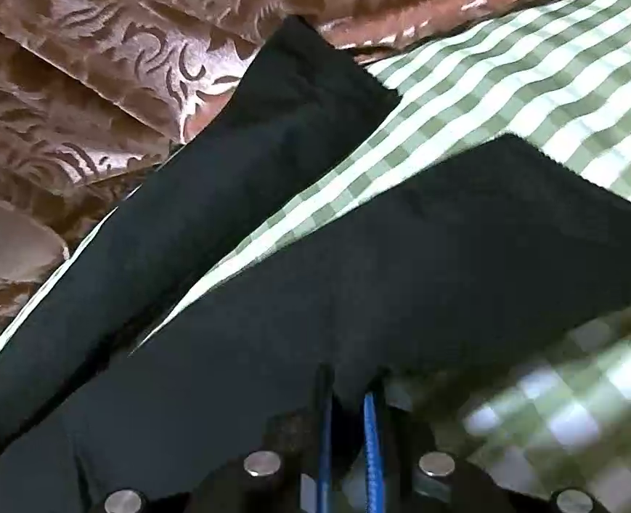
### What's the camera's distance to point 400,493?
Approximately 7.3 centimeters.

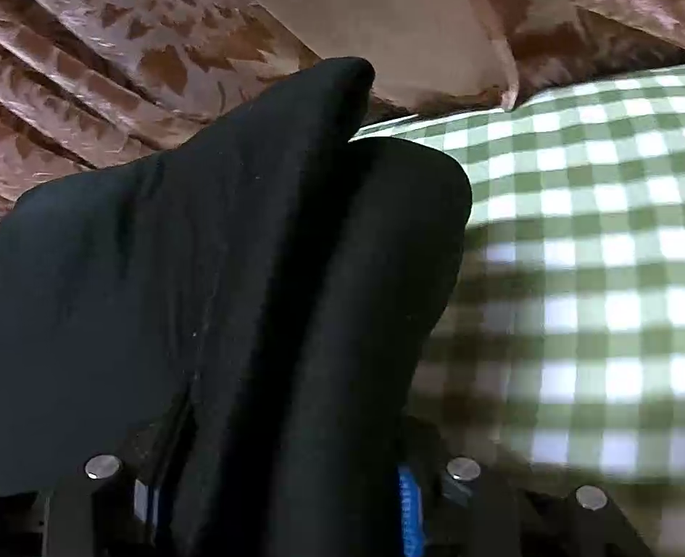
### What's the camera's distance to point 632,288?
Approximately 16.5 centimeters.

